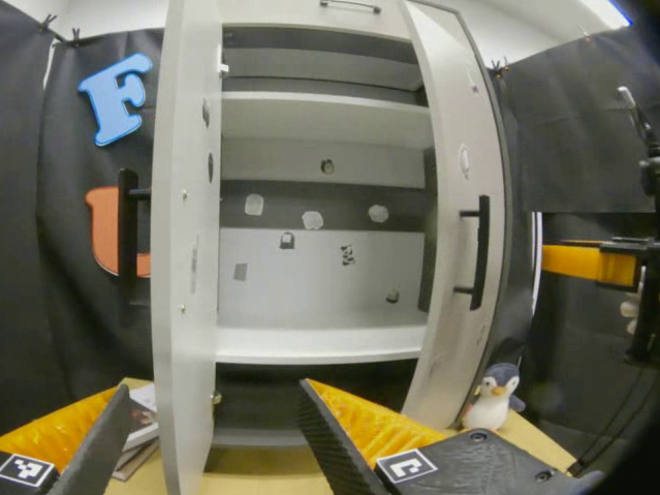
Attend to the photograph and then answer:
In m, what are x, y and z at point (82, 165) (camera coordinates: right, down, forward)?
(-0.697, -0.280, 0.729)

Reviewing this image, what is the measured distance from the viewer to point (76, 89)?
0.683 meters

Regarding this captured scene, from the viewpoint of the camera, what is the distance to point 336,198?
738 millimetres

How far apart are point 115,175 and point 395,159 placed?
764mm

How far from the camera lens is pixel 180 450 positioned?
0.680ft

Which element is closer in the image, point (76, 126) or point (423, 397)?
point (423, 397)

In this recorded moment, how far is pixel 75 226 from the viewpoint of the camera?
73.8 centimetres

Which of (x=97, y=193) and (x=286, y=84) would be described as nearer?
(x=286, y=84)

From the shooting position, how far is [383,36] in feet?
1.496

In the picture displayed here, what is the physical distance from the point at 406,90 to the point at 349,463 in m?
0.848

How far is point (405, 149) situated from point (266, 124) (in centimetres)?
35.7

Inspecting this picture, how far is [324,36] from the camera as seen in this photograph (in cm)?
45.9

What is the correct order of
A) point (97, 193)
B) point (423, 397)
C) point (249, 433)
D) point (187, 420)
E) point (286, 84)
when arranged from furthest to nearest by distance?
1. point (97, 193)
2. point (286, 84)
3. point (249, 433)
4. point (423, 397)
5. point (187, 420)

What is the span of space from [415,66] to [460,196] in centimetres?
42.5

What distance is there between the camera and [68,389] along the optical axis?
2.530 ft

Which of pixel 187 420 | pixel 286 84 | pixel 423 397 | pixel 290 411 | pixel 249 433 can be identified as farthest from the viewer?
pixel 286 84

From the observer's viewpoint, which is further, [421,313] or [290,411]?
[421,313]

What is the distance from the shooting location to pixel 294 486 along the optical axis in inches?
18.95

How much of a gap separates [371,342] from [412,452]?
509mm

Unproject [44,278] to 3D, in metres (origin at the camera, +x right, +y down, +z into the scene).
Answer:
(-0.839, 0.117, 0.714)

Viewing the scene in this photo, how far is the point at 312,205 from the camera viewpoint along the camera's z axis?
72.7 centimetres

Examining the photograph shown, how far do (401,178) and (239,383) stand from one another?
65.6 centimetres

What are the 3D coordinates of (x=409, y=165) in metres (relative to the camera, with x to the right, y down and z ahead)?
(0.205, -0.217, 0.776)
